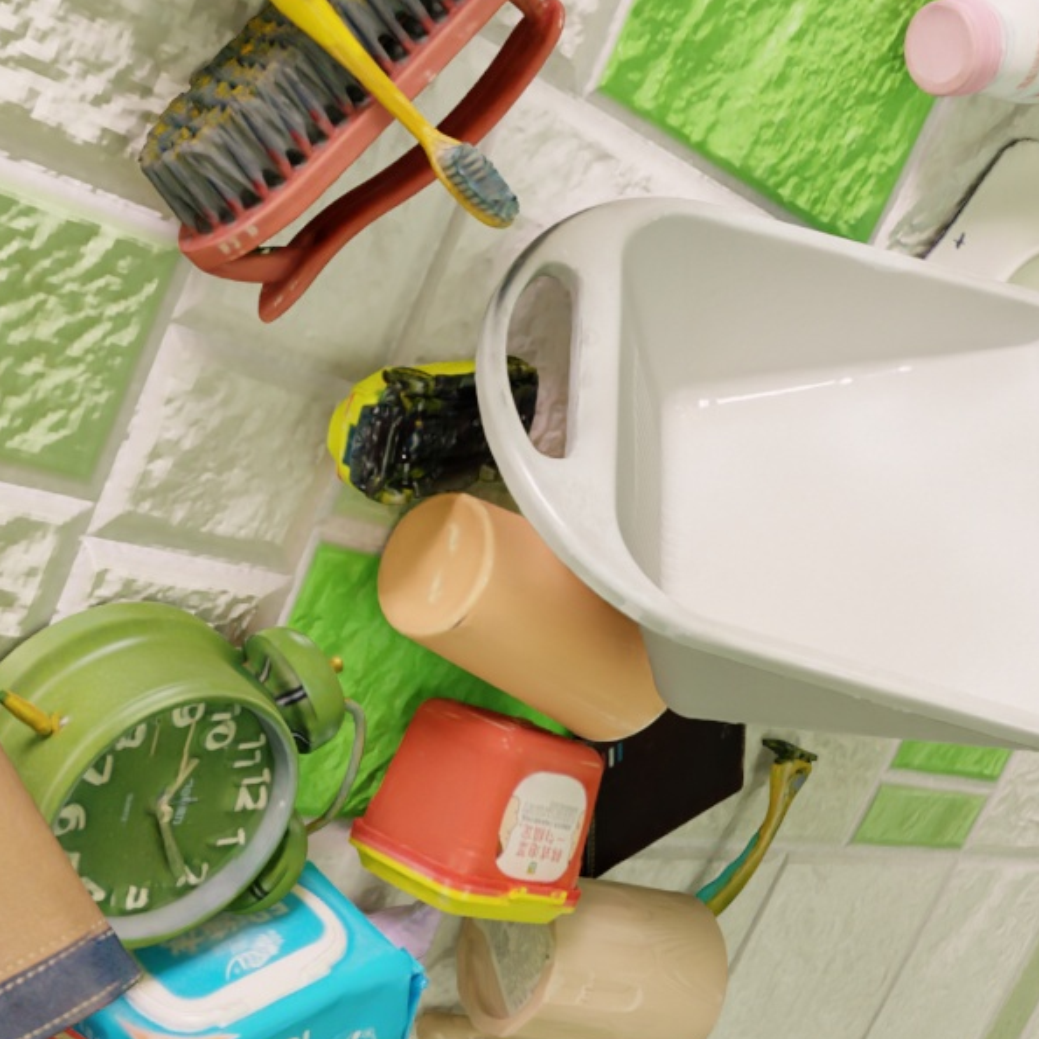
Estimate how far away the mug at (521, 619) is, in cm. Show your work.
Edges: (384, 544), (665, 708)
Actual size ≈ 13.1 cm
Size in pixels = √((665 − 384)² + (708 − 544)²) = 325 px
Focal length ≈ 1610 px
Distance = focal length × actual size ÷ size in pixels = 1610 × 13.1 ÷ 325 = 64.9 cm
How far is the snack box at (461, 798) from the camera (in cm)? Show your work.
Edges: (352, 825), (578, 894)
Actual size ≈ 10.0 cm
Size in pixels = √((578 − 352)² + (894 − 825)²) = 236 px
Distance = focal length × actual size ÷ size in pixels = 1610 × 10.0 ÷ 236 = 68.2 cm
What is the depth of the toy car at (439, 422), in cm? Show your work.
Edges: (326, 441), (533, 421)
Actual size ≈ 7.7 cm
Size in pixels = √((533 − 326)² + (441 − 421)²) = 208 px
Distance = focal length × actual size ÷ size in pixels = 1610 × 7.7 ÷ 208 = 59.6 cm
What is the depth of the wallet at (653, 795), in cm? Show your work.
Edges: (580, 873), (744, 726)
Actual size ≈ 11.1 cm
Size in pixels = √((744 − 580)² + (873 − 726)²) = 220 px
Distance = focal length × actual size ÷ size in pixels = 1610 × 11.1 ÷ 220 = 81.2 cm
